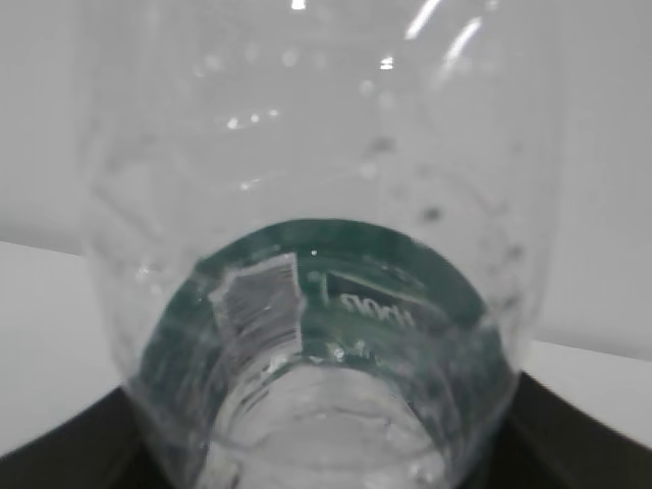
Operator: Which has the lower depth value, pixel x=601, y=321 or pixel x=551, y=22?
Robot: Pixel x=551, y=22
